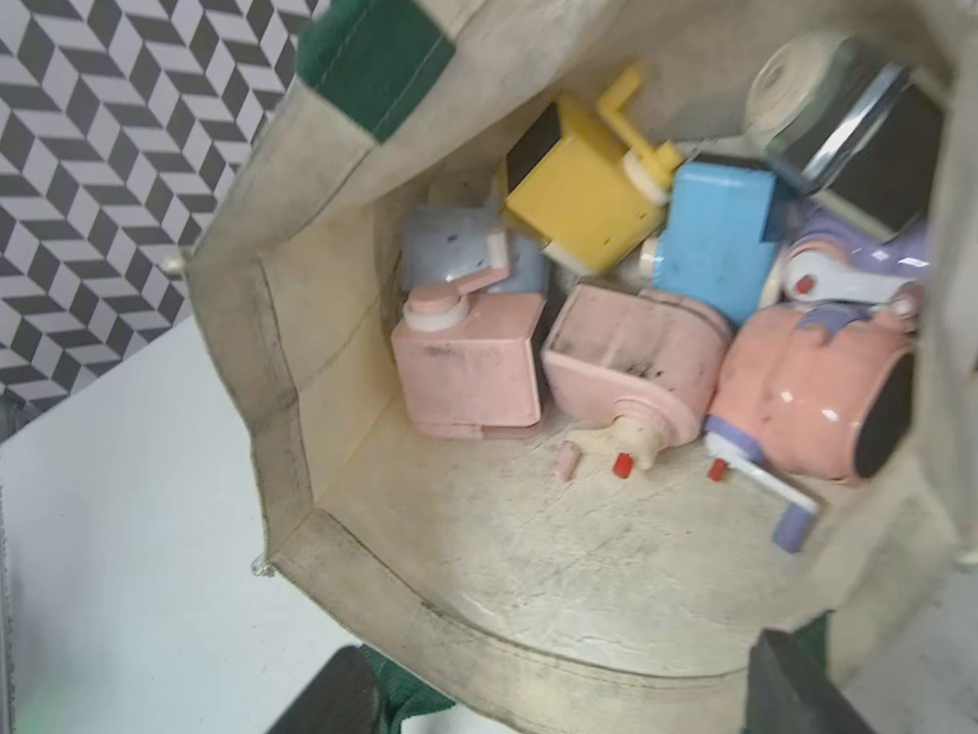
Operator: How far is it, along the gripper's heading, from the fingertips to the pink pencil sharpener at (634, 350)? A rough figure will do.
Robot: 19 cm
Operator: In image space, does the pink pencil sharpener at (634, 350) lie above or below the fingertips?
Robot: Above
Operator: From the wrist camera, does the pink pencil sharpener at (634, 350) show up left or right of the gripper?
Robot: Right
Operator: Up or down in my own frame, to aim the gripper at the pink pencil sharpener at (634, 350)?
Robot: Down
